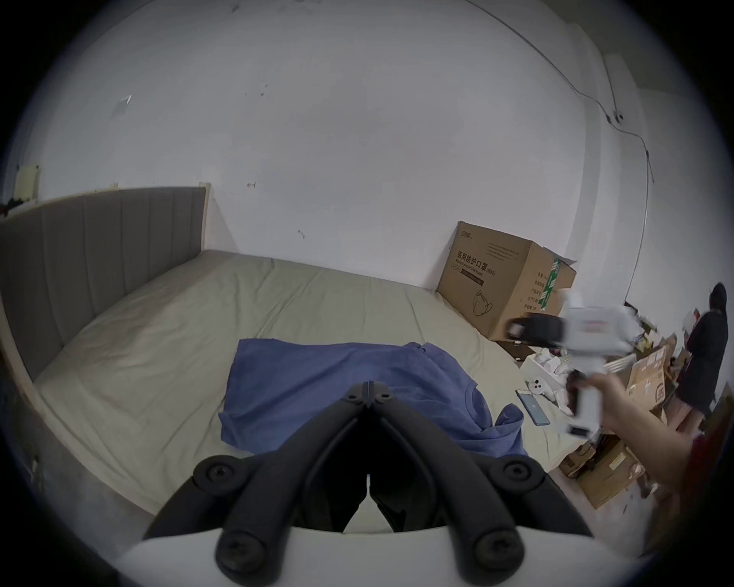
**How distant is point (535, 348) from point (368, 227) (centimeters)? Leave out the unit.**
118.2

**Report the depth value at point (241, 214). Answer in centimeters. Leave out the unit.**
101.6

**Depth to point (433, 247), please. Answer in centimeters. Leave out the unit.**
131.4

